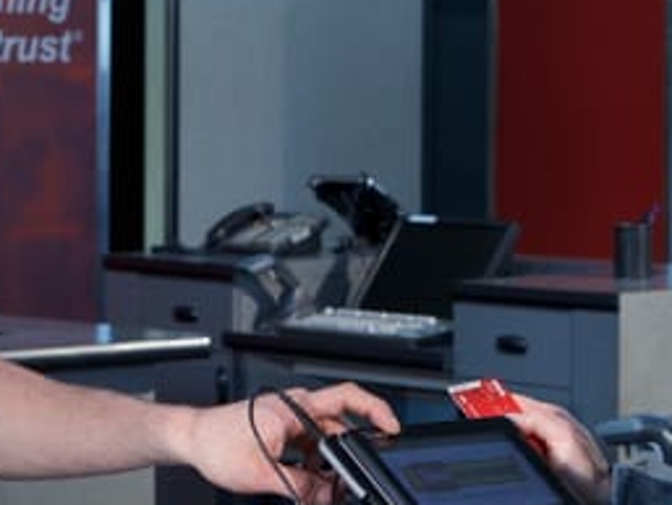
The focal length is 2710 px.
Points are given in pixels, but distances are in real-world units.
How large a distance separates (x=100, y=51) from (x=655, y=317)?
2.55 meters

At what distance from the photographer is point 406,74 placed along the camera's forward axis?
10.8m

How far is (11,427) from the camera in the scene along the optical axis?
2.23 metres

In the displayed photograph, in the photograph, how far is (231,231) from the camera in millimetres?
6884

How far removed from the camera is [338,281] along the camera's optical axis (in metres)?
6.71

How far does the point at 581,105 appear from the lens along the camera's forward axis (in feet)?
30.5

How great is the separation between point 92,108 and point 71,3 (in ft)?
0.97

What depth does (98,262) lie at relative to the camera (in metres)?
7.37

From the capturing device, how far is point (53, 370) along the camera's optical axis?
176 inches

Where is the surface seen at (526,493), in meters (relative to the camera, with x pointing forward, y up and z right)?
(2.10, -0.18, 0.14)

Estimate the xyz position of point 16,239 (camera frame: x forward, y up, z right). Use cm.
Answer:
(720, 3, -85)

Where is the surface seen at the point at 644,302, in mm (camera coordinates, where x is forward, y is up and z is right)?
(5259, -94, 585)

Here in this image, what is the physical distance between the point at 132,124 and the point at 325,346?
3.98m

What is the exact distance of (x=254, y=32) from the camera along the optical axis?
10.3 meters

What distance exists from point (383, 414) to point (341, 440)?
0.46ft

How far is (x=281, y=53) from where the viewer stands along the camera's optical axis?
1039cm

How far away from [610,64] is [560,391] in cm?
397
